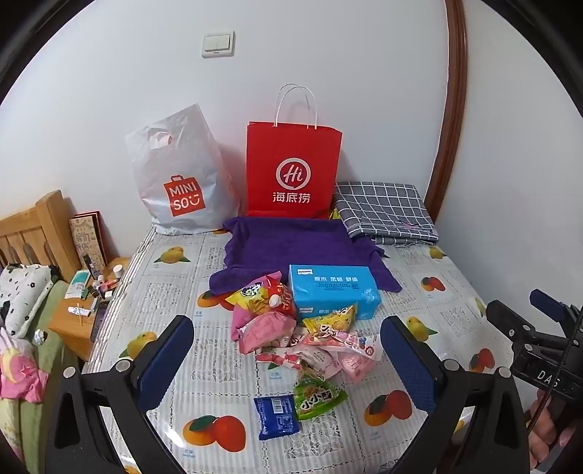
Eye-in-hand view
What is the distance between the camera and the point at (265, 117) in mm?
About 543 millimetres

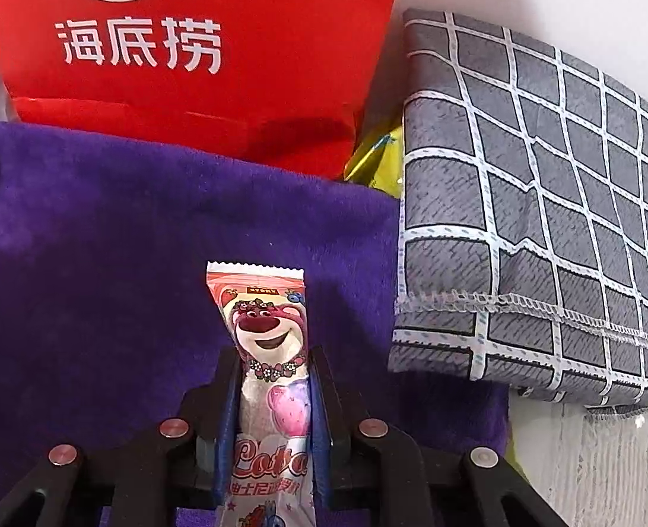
What is the distance between the camera and the point at (117, 51) in mm?
About 131 millimetres

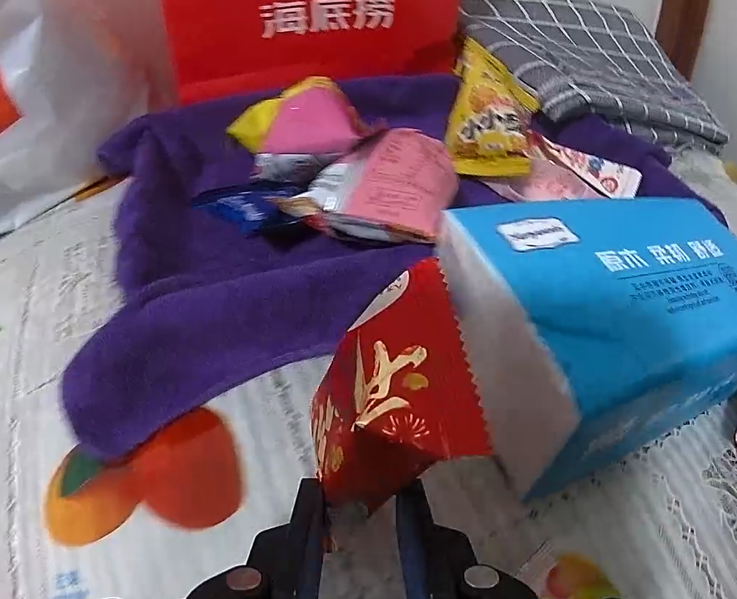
What is the distance between the camera and the point at (155, 415) in mm?
About 147 millimetres

